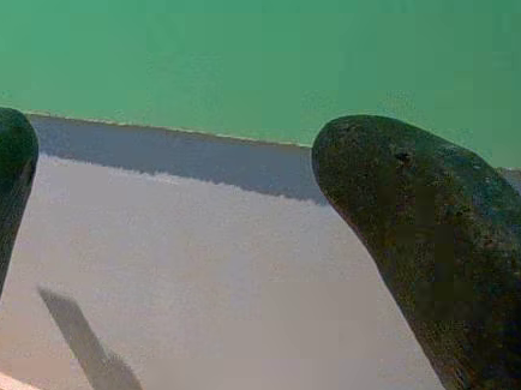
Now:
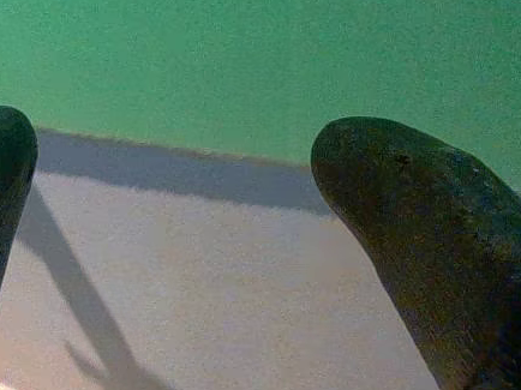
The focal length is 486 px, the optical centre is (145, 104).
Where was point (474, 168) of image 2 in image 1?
on the gripper
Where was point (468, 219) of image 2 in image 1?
on the gripper
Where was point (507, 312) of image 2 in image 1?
on the gripper
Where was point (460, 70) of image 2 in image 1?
out of view
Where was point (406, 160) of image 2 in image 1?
on the gripper
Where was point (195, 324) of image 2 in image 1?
hidden
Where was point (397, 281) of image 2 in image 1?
on the gripper
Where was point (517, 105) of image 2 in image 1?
out of view
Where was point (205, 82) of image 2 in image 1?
out of view
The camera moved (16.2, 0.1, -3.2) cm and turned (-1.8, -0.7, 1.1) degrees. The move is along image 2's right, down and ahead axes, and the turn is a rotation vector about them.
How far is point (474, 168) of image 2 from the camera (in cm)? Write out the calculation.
Same point in image 1: it moves with the camera, so can't triangulate
Depth ≈ 7.1 cm
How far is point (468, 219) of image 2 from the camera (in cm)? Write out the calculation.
Same point in image 1: it moves with the camera, so can't triangulate
Depth ≈ 6.5 cm
